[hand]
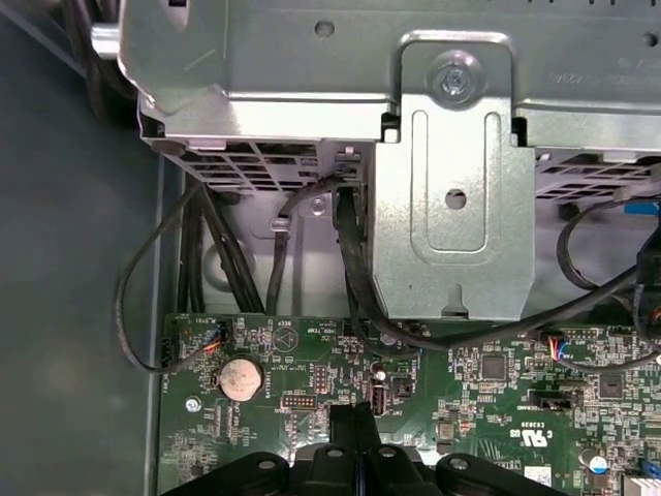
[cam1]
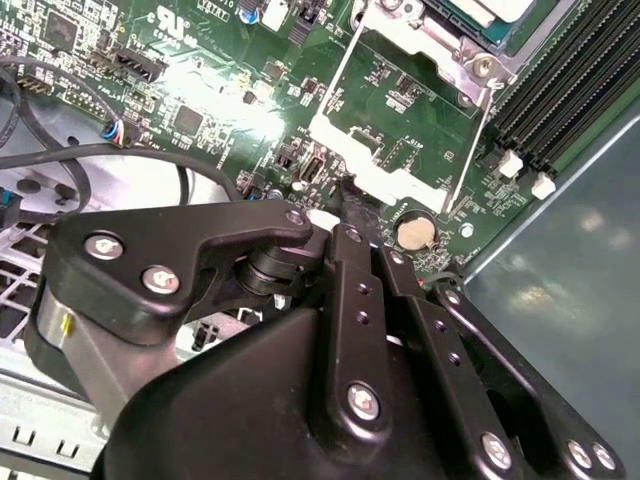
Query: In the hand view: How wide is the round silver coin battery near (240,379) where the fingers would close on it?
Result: 0.8 inches, roughly.
